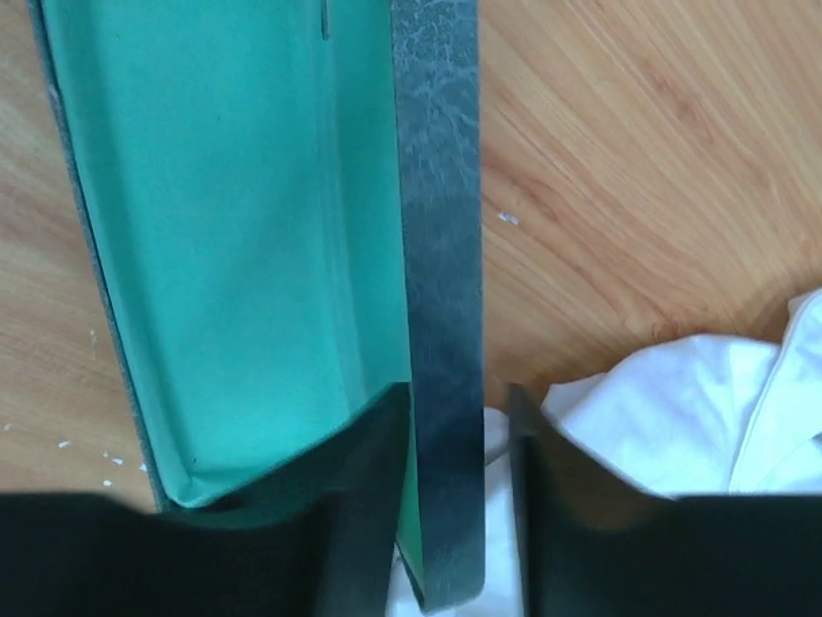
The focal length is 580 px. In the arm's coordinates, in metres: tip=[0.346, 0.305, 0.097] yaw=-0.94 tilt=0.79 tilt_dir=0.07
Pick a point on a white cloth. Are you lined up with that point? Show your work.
White cloth: at (714, 415)
Going straight down, the gripper lands at: (370, 335)
Error right in the image ≈ 0.150 m
Error up in the image ≈ -0.048 m
Image right, in the arm's axes = (cos(yaw), sin(yaw)) = (cos(-0.94), sin(-0.94)) = (0.590, -0.808)
Image up, in the arm's axes = (-sin(yaw), cos(yaw)) = (0.808, 0.590)
Move = error right × image right + error up × image up = 0.150 × (0.590, -0.808) + (-0.048) × (0.808, 0.590) = (0.050, -0.150) m
Goal = tip + move = (0.346, 0.305) + (0.050, -0.150) = (0.396, 0.155) m
Length of the move = √(0.050² + (-0.150)²) = 0.158 m
Lined up (within 0.02 m)? 0.158 ≥ 0.02, so no
